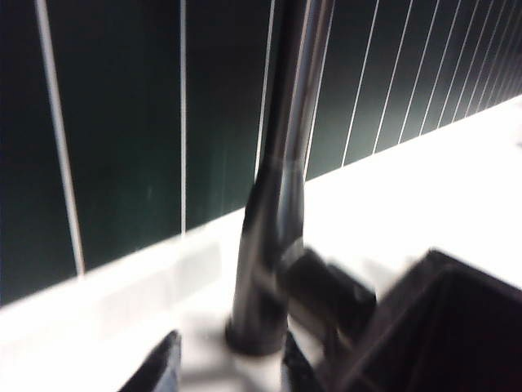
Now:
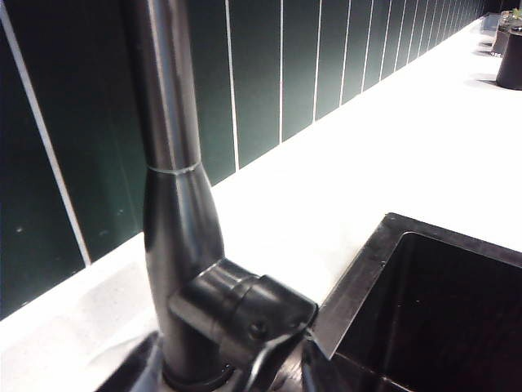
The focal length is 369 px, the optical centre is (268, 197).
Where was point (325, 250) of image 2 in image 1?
[371, 267]
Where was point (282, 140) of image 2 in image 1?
[344, 164]
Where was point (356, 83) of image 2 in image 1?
[416, 126]
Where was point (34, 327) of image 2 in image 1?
[139, 271]
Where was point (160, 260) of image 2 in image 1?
[254, 234]
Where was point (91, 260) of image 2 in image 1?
[186, 231]
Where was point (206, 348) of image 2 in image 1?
[272, 316]
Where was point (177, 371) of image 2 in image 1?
[241, 331]
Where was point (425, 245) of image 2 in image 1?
[464, 281]
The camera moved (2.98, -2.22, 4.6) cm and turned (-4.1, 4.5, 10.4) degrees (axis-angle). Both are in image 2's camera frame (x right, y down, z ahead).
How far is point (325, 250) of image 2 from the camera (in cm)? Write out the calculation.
In image 1: (371, 267)
Lens distortion: small
Corrected for the turn = (371, 267) rotated by (4.1, -4.5, -10.4) degrees = (348, 222)
Shift in y = 222 - 250 = -28 px
Pixels from centre = 222 - 197 = 25 px
Depth = (focal length * move down - pixels from centre * move ahead) / shift = (369 * (-2.22) - 25 * 4.6) / (-28) = (-819.18 - 115) / (-28) = -934.18 / (-28) = 33.4 cm
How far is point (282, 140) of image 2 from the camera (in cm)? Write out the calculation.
In image 1: (344, 164)
Lens distortion: small
Corrected for the turn = (344, 164) rotated by (4.1, -4.5, -10.4) degrees = (305, 127)
Shift in x = 305 - 282 = 23 px
Pixels from centre = 305 - 268 = 37 px
Depth = (focal length * move right - pixels from centre * move ahead) / shift = (369 * 2.98 - 37 * 4.6) / 23 = (1099.62 - 170.2) / 23 = 929.42 / 23 = 40.4 cm
